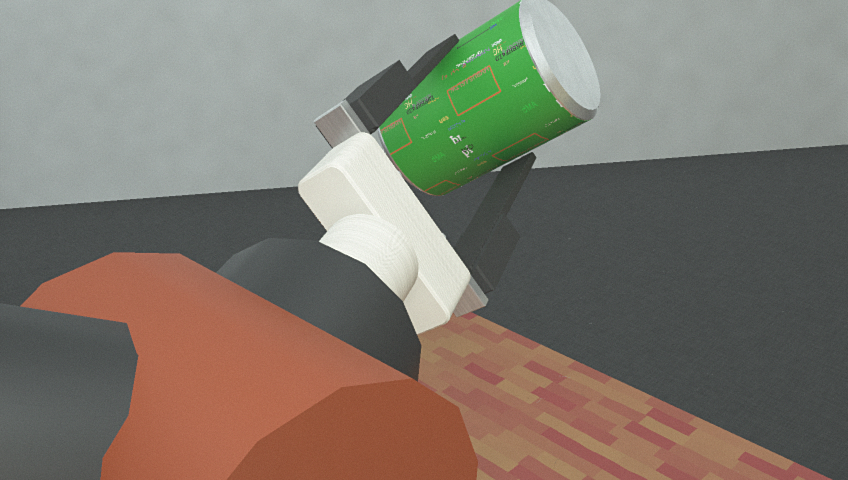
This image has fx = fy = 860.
How far is pixel (473, 303) from me, looking through this camera?
[A] 59.1 inches
[B] 30.2 inches
[C] 115.8 inches
[D] 15.4 inches
[D] 15.4 inches
Is pixel (197, 250) farther from the camera than the can located at (493, 99)?
[A] No
[B] Yes
[B] Yes
Is pixel (485, 298) nearer to the camera than pixel (756, 358), or the other way round?
[A] pixel (485, 298)
[B] pixel (756, 358)
[A] pixel (485, 298)
Which is further off, pixel (456, 391) or pixel (331, 431)?
[A] pixel (456, 391)
[B] pixel (331, 431)
[A] pixel (456, 391)
Find the distance between pixel (781, 286) and the camera.
[A] 124.0 inches
[B] 77.4 inches
[B] 77.4 inches
